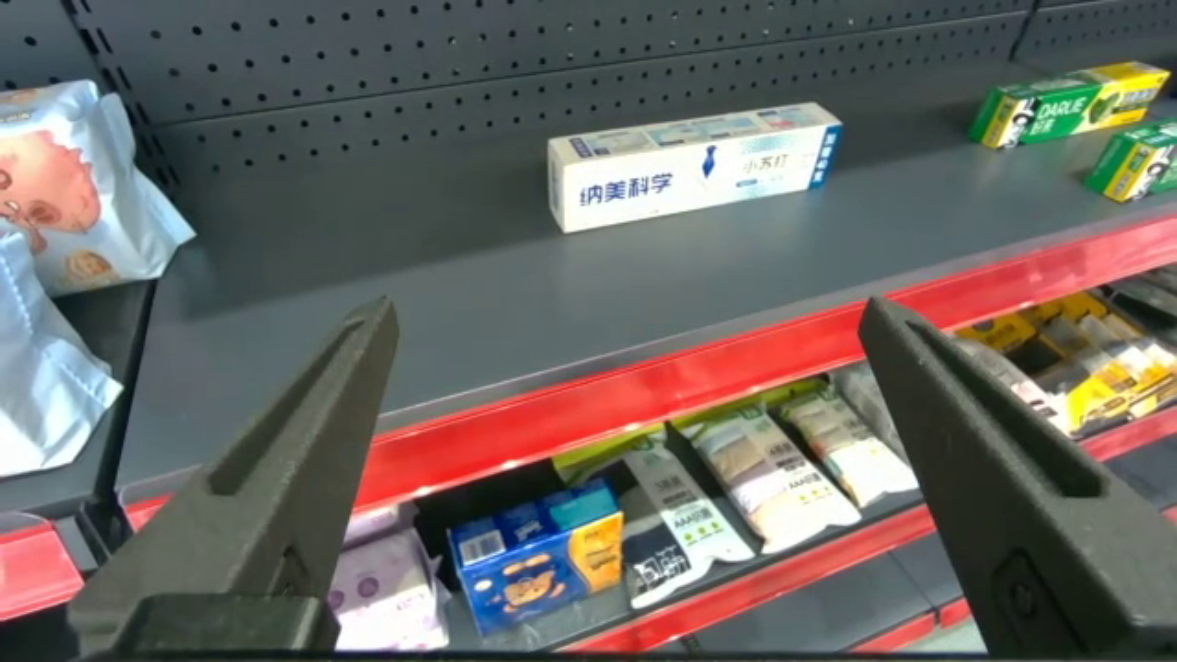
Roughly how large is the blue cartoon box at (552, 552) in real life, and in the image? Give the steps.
Real size ≈ 15.8 cm
Edge pixels: (463, 583), (622, 529)
Size in pixels = √((622 − 463)² + (583 − 529)²) = 168 px
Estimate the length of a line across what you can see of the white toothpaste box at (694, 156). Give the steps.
Real size ≈ 6.5 cm
Edge pixels: (689, 119), (702, 207)
Size in pixels = √((702 − 689)² + (207 − 119)²) = 89 px
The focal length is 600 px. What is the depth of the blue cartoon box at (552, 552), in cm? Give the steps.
Distance = focal length × real size ÷ size in pixels = 600 × 15.8 ÷ 168 = 56.4 cm
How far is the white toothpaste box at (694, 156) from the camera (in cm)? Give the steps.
Distance = focal length × real size ÷ size in pixels = 600 × 6.5 ÷ 89 = 43.8 cm
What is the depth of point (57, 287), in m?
0.39
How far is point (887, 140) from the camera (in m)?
0.56
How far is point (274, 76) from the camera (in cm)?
46.4
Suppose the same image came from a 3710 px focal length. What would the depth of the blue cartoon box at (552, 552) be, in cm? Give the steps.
Distance = focal length × real size ÷ size in pixels = 3710 × 15.8 ÷ 168 = 348.9 cm
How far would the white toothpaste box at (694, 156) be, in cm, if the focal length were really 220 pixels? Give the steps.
Distance = focal length × real size ÷ size in pixels = 220 × 6.5 ÷ 89 = 16.1 cm
